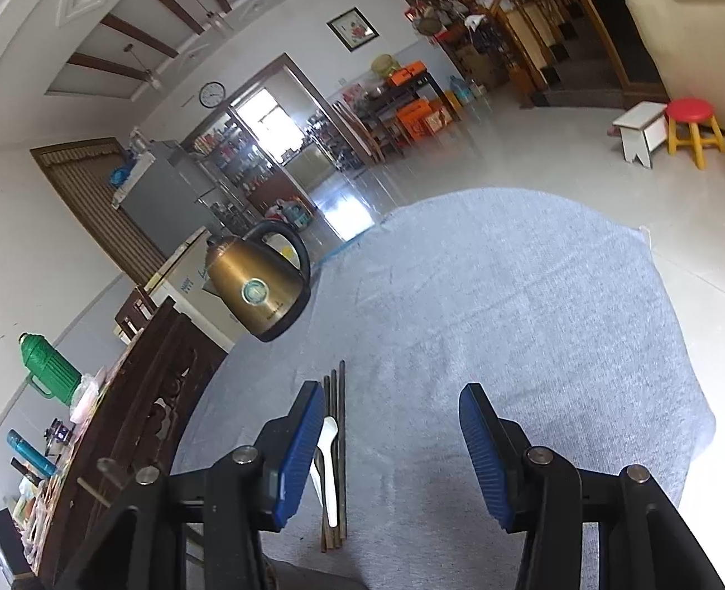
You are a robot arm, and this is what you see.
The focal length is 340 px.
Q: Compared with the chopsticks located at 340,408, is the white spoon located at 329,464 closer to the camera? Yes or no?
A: Yes
